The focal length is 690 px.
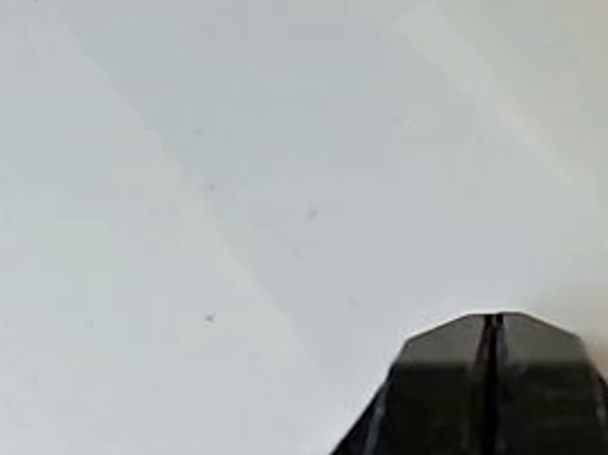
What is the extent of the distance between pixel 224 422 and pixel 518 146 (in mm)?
67

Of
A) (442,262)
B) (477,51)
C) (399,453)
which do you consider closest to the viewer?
(399,453)

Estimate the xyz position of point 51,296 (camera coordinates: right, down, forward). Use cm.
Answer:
(-3.8, 1.1, 12.0)

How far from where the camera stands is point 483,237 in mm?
110

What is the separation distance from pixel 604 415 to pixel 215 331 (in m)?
0.065

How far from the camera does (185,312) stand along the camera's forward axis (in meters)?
0.113

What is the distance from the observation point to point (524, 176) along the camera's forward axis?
0.379ft

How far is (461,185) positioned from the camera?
0.117m

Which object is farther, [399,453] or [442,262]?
[442,262]

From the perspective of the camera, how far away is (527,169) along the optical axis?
0.380 feet

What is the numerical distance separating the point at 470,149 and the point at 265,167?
0.118 feet

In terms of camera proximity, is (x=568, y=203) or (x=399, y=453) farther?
(x=568, y=203)

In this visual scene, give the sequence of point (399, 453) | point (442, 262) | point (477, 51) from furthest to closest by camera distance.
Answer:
1. point (477, 51)
2. point (442, 262)
3. point (399, 453)

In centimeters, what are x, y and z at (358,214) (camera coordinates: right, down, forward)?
(0.9, -0.2, 11.7)

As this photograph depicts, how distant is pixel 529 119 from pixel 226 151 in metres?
0.055

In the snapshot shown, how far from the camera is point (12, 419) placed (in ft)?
0.360

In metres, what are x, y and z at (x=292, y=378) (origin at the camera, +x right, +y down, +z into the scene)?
(-0.002, 0.022, 0.103)

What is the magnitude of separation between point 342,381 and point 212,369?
0.019 meters

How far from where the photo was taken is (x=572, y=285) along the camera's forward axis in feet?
0.331

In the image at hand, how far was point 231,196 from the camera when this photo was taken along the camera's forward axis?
124mm

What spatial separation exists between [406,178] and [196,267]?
0.122 ft

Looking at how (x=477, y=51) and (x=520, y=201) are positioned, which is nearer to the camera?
(x=520, y=201)

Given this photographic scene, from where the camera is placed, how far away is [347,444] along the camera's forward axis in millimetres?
67
